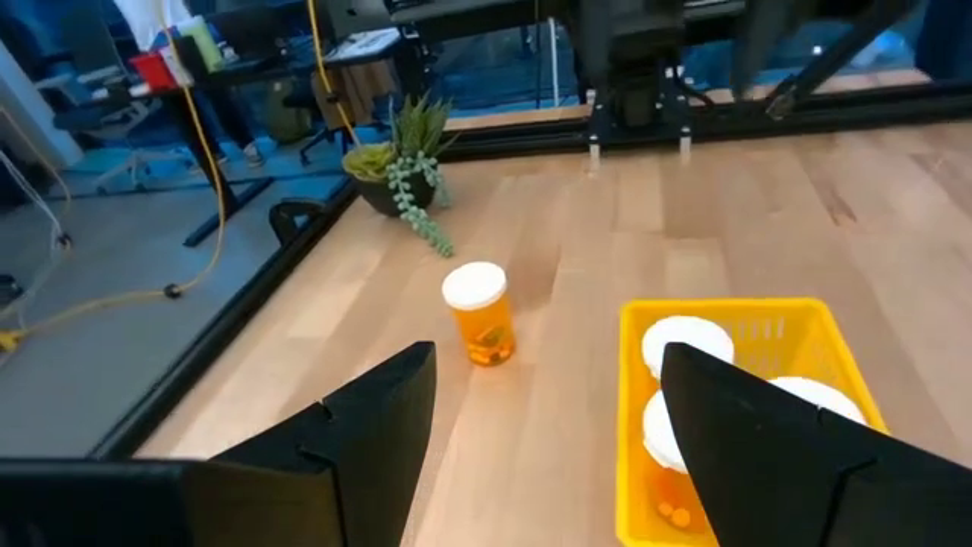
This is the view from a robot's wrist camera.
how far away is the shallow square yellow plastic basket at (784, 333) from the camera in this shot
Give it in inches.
roughly 11.6 inches
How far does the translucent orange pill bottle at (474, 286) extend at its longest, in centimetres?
roughly 7.7 centimetres
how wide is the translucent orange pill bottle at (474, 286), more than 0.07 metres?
no
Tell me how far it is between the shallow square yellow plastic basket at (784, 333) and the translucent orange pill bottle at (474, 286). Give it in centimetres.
roughly 19.8 centimetres
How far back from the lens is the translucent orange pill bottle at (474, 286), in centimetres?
roughly 34.7 centimetres
